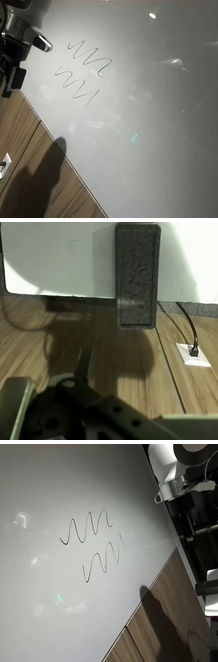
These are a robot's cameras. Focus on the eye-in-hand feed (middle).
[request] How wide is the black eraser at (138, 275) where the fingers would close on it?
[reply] About 5 centimeters
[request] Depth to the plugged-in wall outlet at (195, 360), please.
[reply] About 91 centimeters
